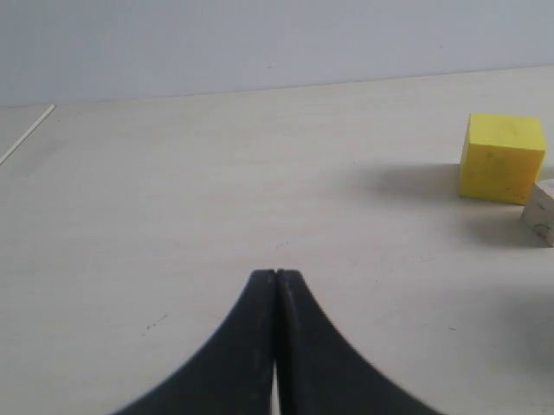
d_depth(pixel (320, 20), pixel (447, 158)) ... 13.4 centimetres.
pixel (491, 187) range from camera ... 39.4 centimetres.
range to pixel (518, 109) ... 54.0 centimetres.
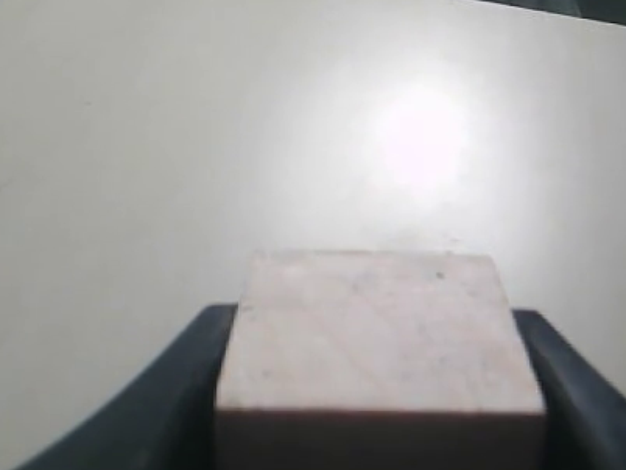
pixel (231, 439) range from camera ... 9.0 centimetres.
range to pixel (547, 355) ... 9.8 centimetres.
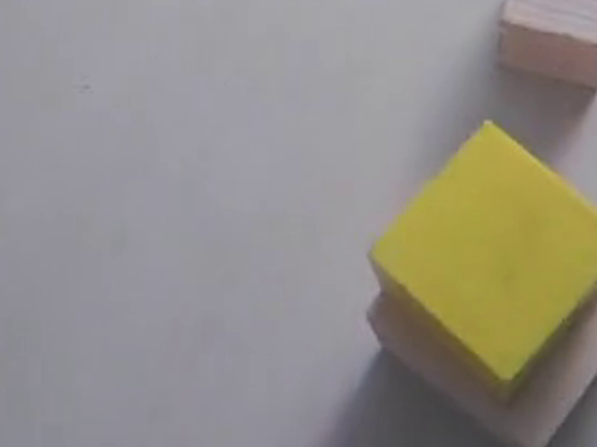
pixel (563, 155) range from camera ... 48.4 centimetres.
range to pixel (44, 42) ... 53.6 centimetres.
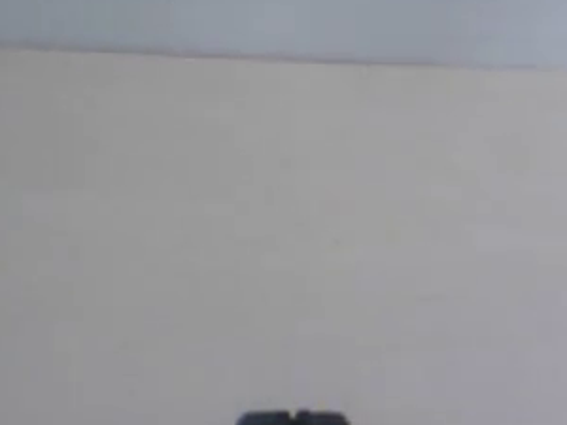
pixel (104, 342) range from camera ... 42.1 centimetres.
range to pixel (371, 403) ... 44.4 centimetres.
